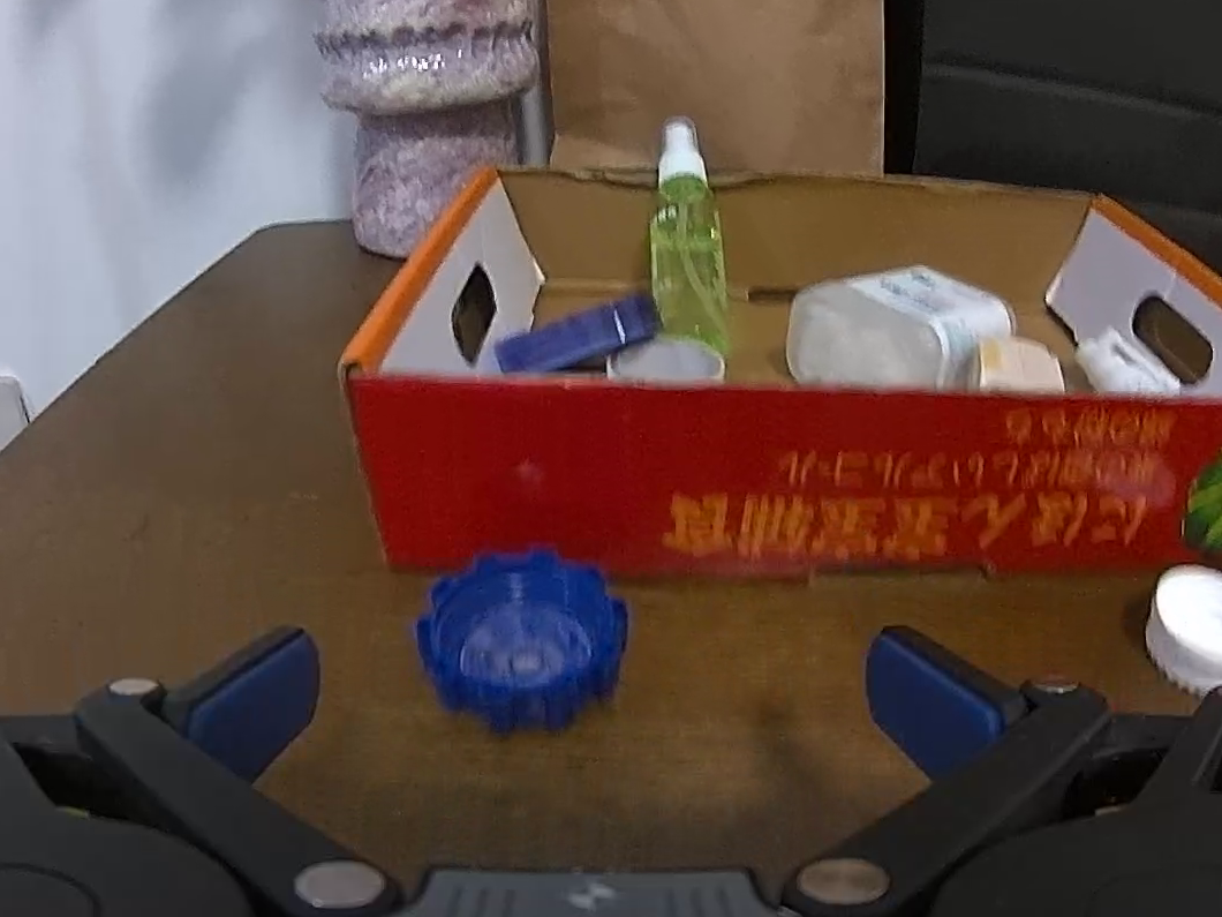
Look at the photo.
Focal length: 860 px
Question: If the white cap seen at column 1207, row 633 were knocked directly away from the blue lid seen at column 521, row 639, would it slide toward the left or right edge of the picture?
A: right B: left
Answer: A

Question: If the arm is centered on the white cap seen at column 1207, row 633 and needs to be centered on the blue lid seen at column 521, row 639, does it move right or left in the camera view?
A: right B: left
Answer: B

